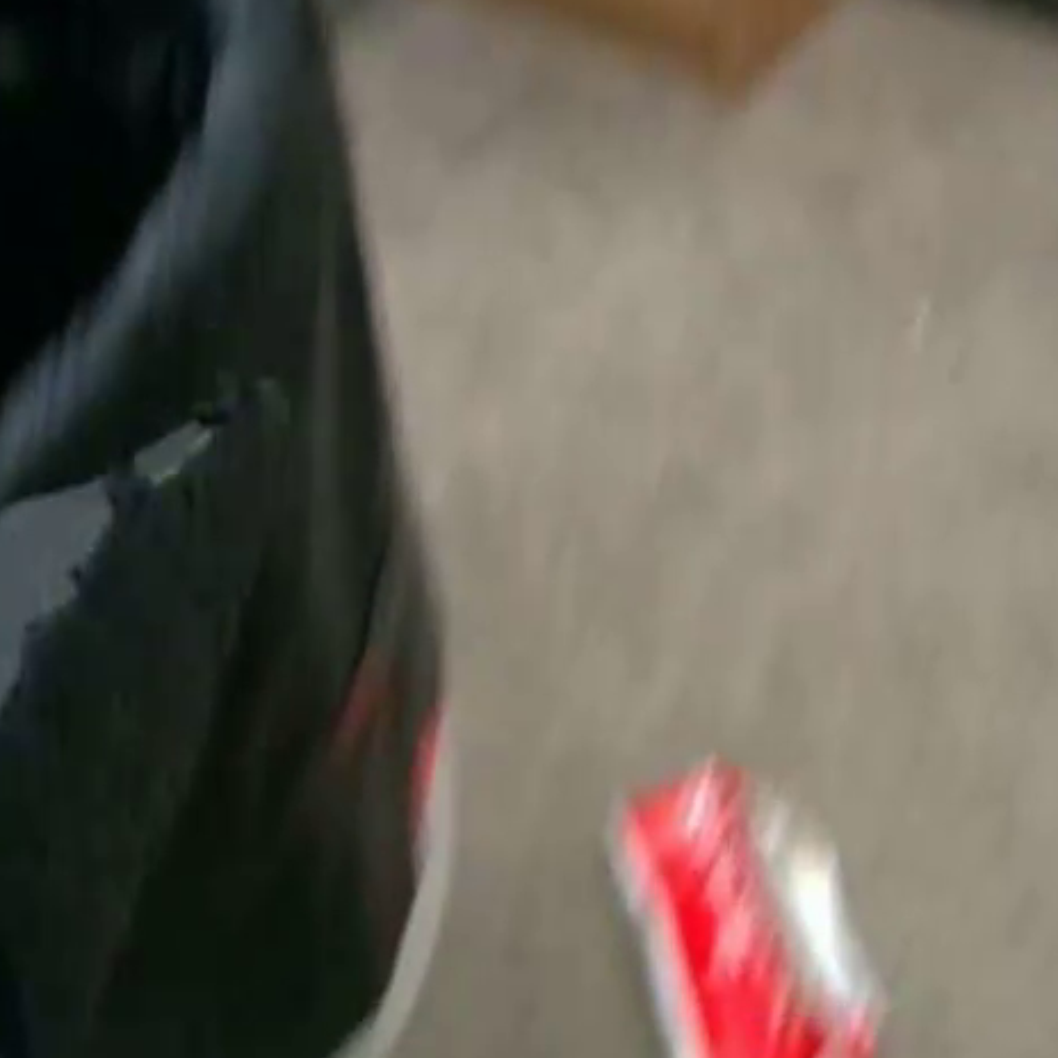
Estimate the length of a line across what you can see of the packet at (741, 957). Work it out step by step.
True size ≈ 10.2 cm
Edges: (648, 982), (853, 928)
Apparent size = √((853 − 648)² + (982 − 928)²) = 212 px
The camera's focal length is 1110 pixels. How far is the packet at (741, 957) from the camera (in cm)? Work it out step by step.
Depth = focal length × true size ÷ apparent size = 1110 × 10.2 ÷ 212 = 53.4 cm
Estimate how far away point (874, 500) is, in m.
0.733
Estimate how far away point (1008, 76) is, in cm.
111.6
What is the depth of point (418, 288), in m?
0.862
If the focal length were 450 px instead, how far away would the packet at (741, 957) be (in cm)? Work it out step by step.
Depth = focal length × true size ÷ apparent size = 450 × 10.2 ÷ 212 = 21.7 cm
